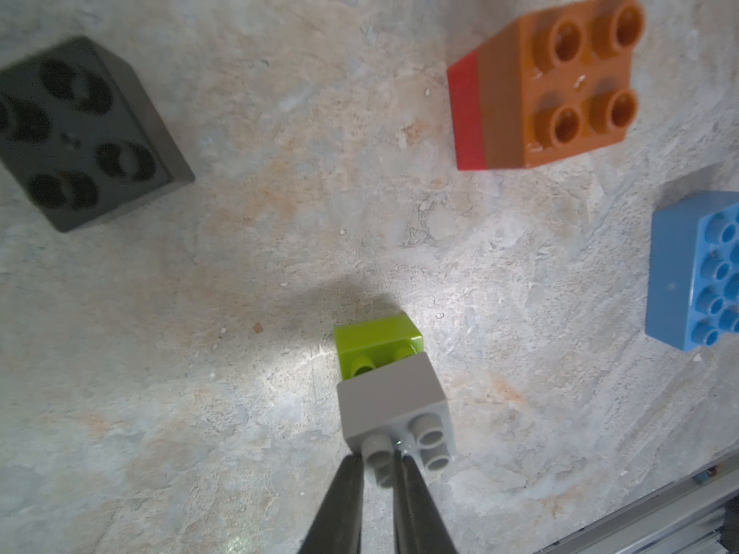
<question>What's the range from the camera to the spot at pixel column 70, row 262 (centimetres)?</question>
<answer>9.6 centimetres</answer>
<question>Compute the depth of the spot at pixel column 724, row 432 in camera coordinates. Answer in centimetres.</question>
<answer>20.0 centimetres</answer>
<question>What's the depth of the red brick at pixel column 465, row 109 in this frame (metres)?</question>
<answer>0.098 metres</answer>
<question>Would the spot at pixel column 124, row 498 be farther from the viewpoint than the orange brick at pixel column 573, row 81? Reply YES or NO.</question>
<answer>YES</answer>
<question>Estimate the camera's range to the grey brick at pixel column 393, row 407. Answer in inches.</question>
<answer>3.5 inches</answer>
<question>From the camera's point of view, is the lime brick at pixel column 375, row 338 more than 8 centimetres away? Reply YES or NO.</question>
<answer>YES</answer>
